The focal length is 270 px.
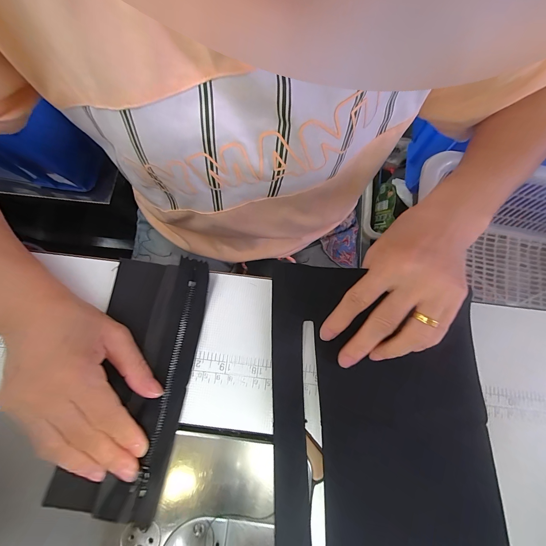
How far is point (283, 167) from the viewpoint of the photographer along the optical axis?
211 millimetres

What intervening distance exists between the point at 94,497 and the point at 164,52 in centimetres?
29.6

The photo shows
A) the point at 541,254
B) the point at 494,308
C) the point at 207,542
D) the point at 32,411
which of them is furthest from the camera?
the point at 541,254

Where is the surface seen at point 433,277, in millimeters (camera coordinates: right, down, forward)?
(104, 3, 176)

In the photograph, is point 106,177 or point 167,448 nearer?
point 167,448

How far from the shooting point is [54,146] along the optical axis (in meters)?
0.462

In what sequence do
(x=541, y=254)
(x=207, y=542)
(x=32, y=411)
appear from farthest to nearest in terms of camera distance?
(x=541, y=254)
(x=207, y=542)
(x=32, y=411)

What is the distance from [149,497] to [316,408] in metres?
0.133

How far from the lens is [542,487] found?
25.5 centimetres

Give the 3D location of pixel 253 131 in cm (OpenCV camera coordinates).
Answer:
(-1.4, -10.0, 19.1)

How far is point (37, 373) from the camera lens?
0.538 feet

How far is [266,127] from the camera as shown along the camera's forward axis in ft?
0.621

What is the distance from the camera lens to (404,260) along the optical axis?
0.579 feet

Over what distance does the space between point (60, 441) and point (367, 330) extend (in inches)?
8.53

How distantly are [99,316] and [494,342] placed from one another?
1.017 feet

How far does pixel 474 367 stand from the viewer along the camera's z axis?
0.219 meters

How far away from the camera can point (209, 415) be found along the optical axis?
21.0 cm

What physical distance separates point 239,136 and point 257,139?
1.3cm

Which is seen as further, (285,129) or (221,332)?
(221,332)

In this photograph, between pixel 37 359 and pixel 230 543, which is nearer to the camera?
pixel 37 359

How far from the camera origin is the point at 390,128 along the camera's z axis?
0.235 meters

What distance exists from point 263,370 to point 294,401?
0.033 m

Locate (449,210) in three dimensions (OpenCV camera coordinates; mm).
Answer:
(129, -46, 199)
